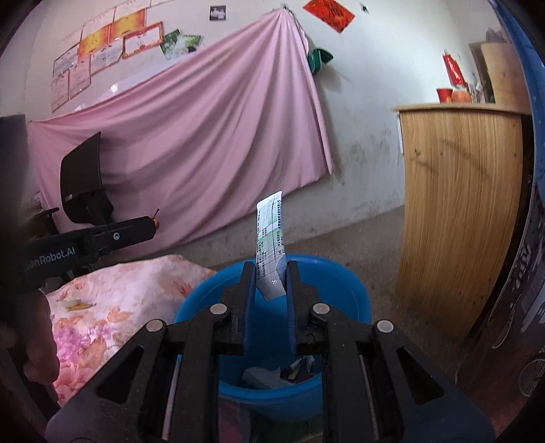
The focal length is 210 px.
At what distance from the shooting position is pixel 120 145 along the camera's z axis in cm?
89.6

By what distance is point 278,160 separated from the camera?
3.562 ft

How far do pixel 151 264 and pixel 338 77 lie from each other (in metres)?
1.396

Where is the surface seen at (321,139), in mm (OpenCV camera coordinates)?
(303, -436, 1104)

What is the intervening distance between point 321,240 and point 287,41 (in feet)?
4.103

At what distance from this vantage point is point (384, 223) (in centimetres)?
129.6

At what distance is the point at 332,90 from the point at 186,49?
3.021ft

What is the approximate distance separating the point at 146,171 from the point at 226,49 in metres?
0.793

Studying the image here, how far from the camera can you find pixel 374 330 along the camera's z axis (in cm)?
6.3

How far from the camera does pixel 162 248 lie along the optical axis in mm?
1087

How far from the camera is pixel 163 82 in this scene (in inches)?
33.20

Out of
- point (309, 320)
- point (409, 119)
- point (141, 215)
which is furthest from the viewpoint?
point (141, 215)

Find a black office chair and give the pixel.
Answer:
[85, 184]

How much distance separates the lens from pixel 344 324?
67 mm

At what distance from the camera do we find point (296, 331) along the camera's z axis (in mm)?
70

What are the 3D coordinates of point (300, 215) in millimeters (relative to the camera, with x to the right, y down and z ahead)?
(203, -9, 1288)

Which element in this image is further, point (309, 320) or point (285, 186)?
point (285, 186)

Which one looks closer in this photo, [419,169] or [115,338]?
[115,338]
